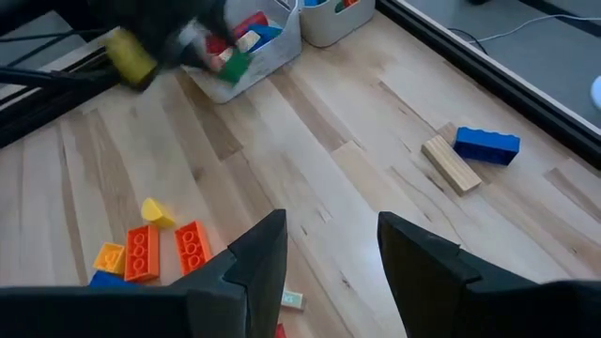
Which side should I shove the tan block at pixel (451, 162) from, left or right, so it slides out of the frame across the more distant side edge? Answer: right
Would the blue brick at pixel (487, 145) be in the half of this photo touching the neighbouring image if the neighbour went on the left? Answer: no
